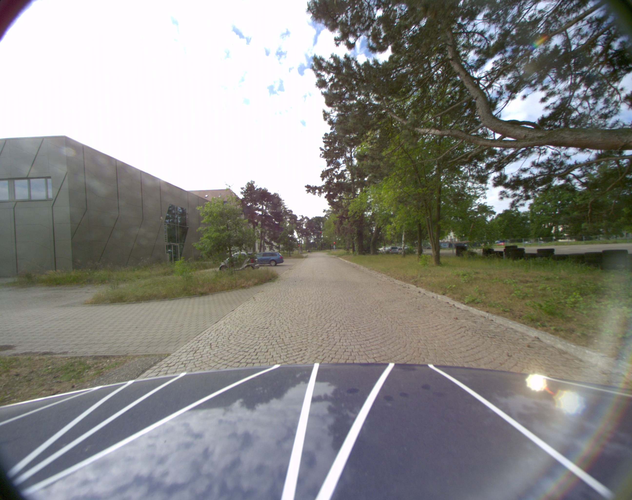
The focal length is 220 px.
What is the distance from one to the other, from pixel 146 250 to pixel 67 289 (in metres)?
13.1

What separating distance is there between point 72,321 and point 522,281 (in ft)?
44.1

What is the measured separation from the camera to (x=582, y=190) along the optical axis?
25.6 ft

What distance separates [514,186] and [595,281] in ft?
15.4

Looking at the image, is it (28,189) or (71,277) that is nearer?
(71,277)

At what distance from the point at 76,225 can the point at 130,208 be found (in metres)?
5.29

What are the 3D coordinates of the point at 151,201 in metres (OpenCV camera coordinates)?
(-17.70, -5.46, 23.70)

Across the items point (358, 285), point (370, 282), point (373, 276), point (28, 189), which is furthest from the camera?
point (28, 189)

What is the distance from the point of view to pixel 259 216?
57.7 metres

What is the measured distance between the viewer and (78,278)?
12032 millimetres

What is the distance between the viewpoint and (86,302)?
790 cm

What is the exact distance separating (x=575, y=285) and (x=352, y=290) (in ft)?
21.0

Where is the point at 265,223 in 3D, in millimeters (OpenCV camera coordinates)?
(-12451, -6991, 53207)

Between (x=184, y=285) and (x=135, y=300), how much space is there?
167 centimetres

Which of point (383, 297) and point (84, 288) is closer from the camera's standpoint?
point (383, 297)

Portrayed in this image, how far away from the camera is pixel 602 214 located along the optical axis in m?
7.59

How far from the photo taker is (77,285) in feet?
38.4

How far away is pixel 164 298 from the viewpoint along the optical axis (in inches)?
304

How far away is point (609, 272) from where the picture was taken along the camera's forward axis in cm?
876

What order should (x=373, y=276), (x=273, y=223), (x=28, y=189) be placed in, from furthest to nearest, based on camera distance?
(x=273, y=223)
(x=28, y=189)
(x=373, y=276)

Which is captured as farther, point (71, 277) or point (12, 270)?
point (12, 270)

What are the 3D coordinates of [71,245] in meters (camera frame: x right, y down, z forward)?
(-17.65, -0.47, 15.91)

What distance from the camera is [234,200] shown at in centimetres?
1329
